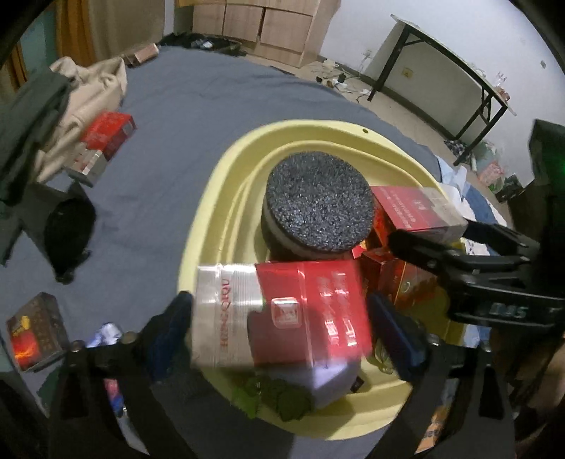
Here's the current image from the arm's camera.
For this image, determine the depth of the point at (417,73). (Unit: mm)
Approximately 1132mm.

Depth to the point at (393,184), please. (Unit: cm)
Approximately 21.6cm.

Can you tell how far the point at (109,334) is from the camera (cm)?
Approximately 10.7cm.

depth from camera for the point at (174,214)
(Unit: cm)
Approximately 17.1cm.

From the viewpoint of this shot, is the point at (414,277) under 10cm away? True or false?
False.

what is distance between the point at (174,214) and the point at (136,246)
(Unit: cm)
Approximately 4.4cm.

